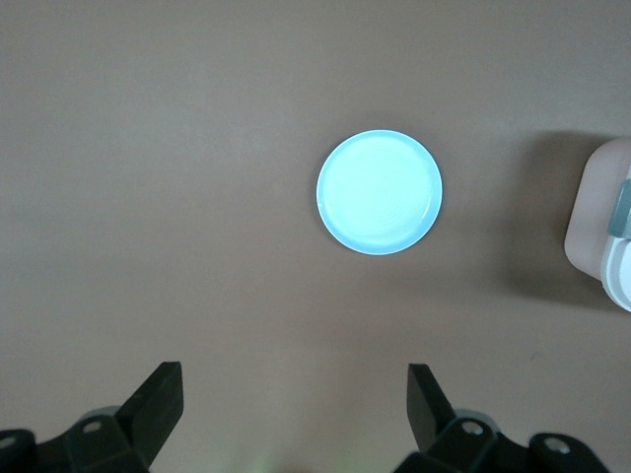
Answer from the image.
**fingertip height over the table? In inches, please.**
~17.6 inches

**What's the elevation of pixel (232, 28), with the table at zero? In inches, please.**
~0.0 inches

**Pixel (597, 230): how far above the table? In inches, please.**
~3.7 inches

